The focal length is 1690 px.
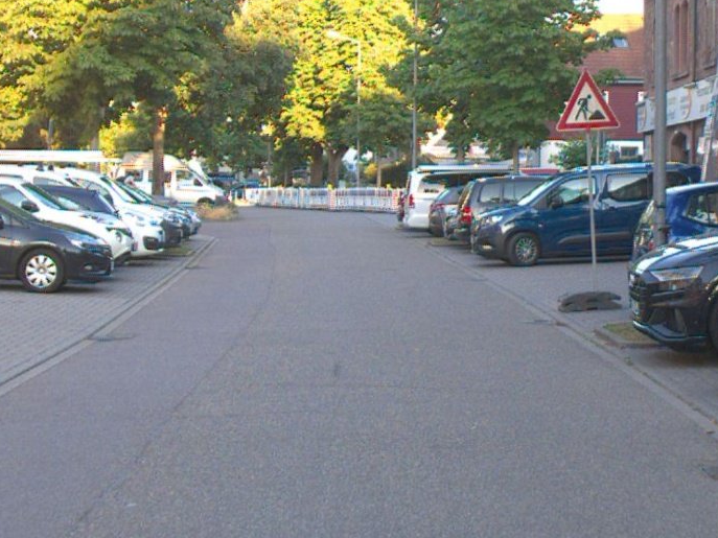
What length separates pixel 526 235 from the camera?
32.4 metres

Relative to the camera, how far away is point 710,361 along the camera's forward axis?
49.2ft

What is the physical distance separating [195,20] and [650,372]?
2515 cm

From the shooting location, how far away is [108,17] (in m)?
36.0

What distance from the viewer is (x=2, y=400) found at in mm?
12941

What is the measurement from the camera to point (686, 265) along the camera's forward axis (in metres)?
15.1

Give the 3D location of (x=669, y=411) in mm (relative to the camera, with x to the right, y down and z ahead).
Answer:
(2198, 960, 11902)

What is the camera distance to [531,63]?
42.8 m

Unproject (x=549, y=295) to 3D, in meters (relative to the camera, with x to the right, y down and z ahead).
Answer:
(2.73, 0.36, 24.13)

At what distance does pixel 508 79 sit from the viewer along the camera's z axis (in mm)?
41655

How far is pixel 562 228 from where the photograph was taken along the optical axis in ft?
106

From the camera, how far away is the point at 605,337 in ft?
58.4

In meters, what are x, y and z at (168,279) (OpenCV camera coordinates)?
(-3.16, 0.15, 28.33)
